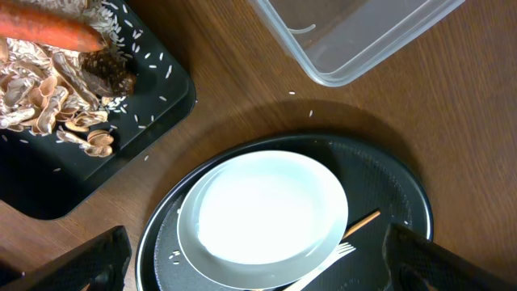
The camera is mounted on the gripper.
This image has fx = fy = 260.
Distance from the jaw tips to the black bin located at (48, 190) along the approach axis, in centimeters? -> I'd say 13.5 cm.
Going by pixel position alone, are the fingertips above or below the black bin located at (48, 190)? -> The fingertips appear below the black bin located at (48, 190) in the image.
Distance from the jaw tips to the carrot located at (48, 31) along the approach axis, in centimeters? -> I'd say 12.6 cm.
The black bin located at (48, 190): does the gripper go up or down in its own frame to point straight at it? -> Shift down.
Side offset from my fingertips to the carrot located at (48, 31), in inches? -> It comes to 5.7 in left.
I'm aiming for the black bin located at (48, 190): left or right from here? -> Left, that's it.
